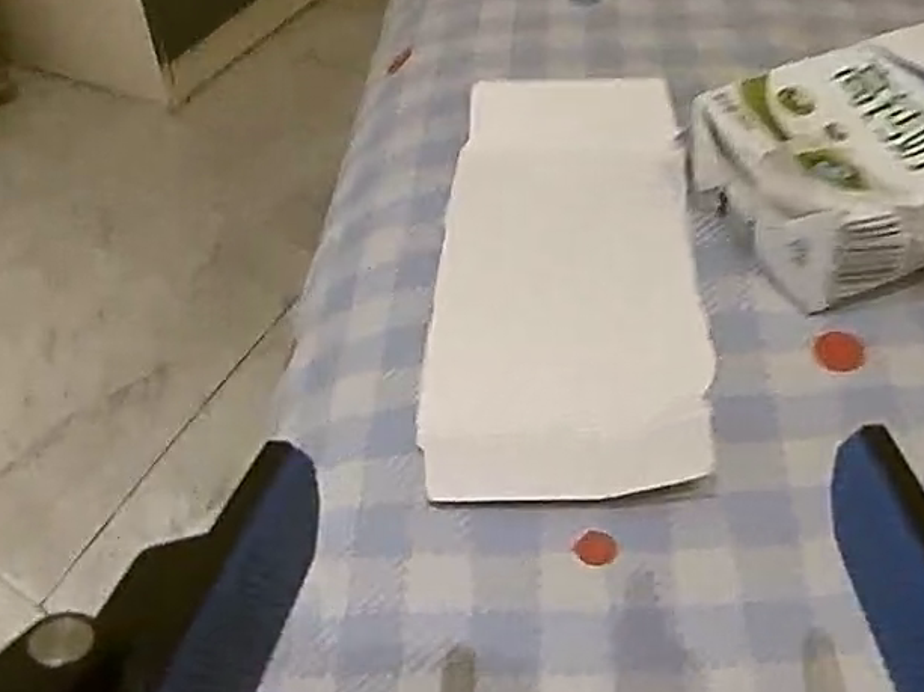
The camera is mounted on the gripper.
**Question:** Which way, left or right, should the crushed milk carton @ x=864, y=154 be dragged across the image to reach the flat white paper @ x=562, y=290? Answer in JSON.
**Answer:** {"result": "left"}

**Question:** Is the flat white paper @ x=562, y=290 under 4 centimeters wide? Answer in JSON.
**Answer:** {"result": false}

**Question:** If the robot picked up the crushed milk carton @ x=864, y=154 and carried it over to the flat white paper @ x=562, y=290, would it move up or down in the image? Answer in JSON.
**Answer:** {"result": "down"}

